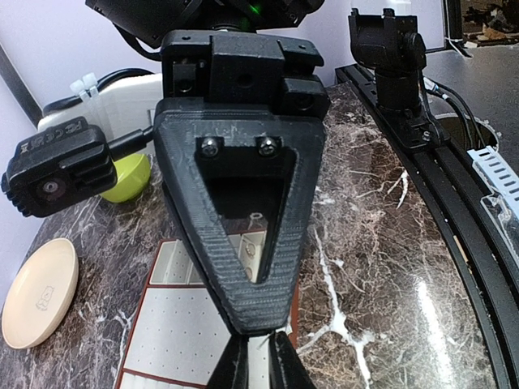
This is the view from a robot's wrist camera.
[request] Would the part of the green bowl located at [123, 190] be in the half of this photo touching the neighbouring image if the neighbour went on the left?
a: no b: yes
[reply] b
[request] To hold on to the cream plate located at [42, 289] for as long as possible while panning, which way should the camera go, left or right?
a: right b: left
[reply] b
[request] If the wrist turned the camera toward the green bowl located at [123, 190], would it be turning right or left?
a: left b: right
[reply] a
